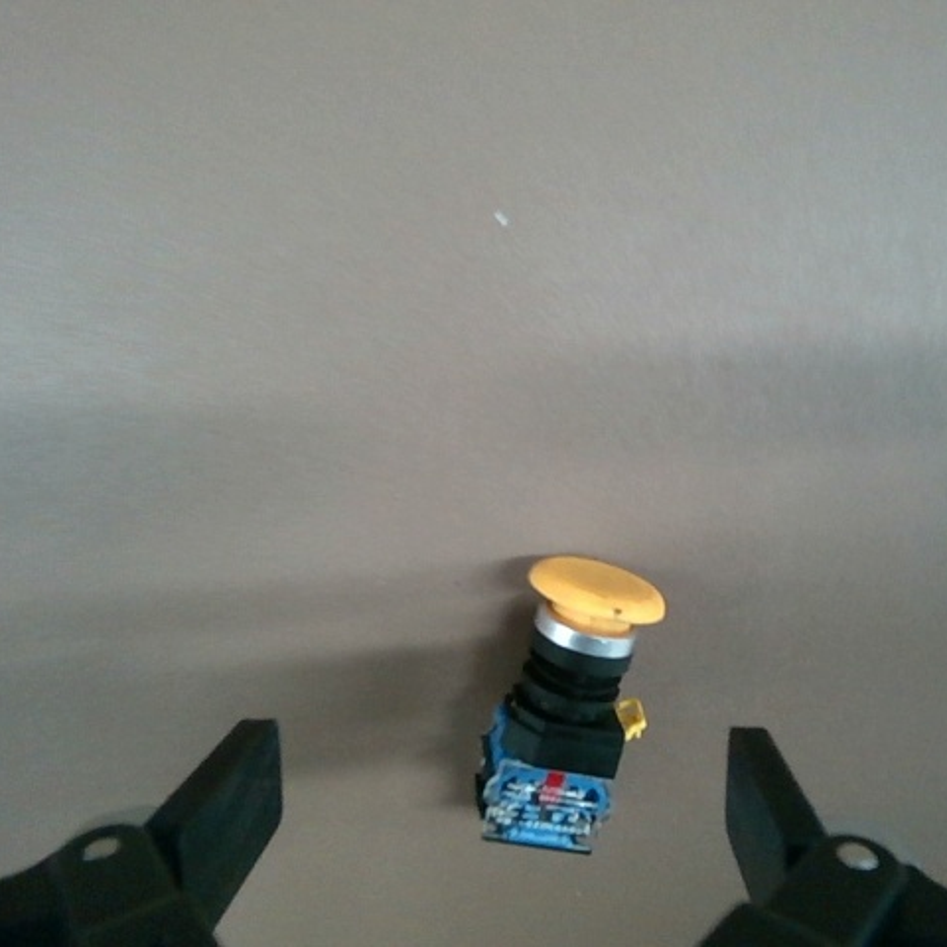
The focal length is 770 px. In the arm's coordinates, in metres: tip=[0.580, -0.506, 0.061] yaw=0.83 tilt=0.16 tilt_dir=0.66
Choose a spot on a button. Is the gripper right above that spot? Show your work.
Button: at (571, 705)
Spot straight below the gripper: (483, 663)
Offset right in the picture ≈ 0.022 m
Offset up in the picture ≈ -0.004 m
Picture right, in the arm's axes = (cos(yaw), sin(yaw)) = (cos(0.83), sin(0.83)) = (0.675, 0.738)
Picture up, in the arm's axes = (-sin(yaw), cos(yaw)) = (-0.738, 0.675)
Move = offset right × picture right + offset up × picture up = 0.022 × (0.675, 0.738) + (-0.004) × (-0.738, 0.675) = (0.018, 0.014) m
Target = tip + move = (0.580, -0.506) + (0.018, 0.014) = (0.598, -0.492) m
Distance to move = √(0.018² + 0.014²) = 0.023 m
Lined up (within 0.02 m)? 0.023 ≥ 0.02, so no
